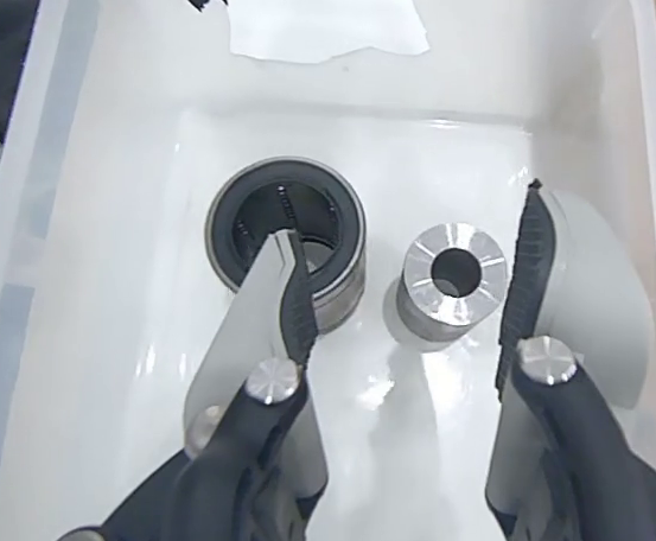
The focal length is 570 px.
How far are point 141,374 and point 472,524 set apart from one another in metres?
0.150

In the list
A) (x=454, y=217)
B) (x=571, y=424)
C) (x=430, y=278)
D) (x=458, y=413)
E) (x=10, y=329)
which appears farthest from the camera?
(x=454, y=217)

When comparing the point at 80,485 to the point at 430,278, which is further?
the point at 80,485

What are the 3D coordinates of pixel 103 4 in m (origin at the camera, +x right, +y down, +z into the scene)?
(-0.079, -0.094, 0.209)

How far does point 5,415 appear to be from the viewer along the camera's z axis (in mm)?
172

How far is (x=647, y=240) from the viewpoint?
160mm

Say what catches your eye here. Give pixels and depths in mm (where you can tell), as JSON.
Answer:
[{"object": "black-rimmed steel ring bearing", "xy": [336, 278]}, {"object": "short silver metal bushing", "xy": [450, 277], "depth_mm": 213}]

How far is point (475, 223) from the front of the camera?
26.0cm

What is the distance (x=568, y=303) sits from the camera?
9.5 cm

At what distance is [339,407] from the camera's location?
0.806 feet

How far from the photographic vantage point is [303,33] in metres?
0.227

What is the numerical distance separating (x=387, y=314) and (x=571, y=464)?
181mm

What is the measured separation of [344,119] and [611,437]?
0.743ft

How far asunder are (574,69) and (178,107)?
0.601 ft

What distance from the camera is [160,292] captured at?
0.862ft

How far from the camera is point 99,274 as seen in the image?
9.97 inches

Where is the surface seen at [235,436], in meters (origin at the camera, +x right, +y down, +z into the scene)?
(-0.013, 0.023, 0.085)
